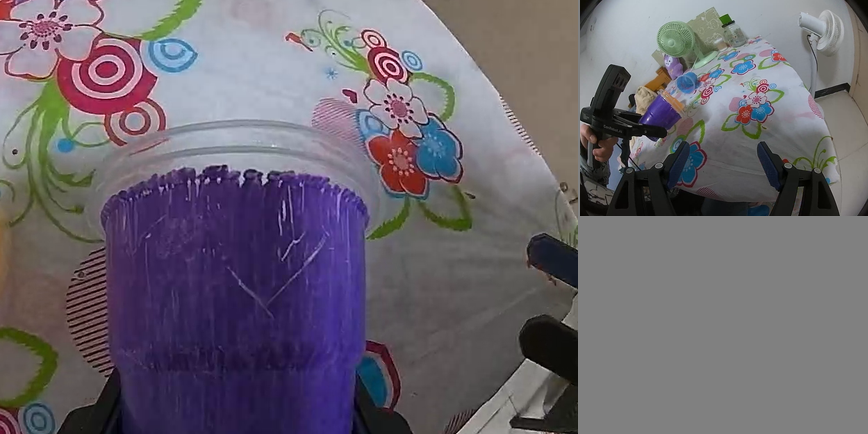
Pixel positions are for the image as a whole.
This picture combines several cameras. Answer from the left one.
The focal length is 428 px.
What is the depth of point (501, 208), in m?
0.22
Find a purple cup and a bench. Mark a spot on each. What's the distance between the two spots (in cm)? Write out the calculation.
Purple cup: pixel (235, 343), depth: about 7.7 cm
Bench: pixel (262, 51), depth: about 22.2 cm
Offset across the image: about 13.4 cm
Depth offset = 22.2 - 7.7 = 14.5 cm
Straight-line distance = sqrt(offset across the image^2 + depth offset^2) = sqrt(13.4^2 + 14.5^2) = 19.7 cm
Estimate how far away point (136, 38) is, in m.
0.21
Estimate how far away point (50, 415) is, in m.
0.17
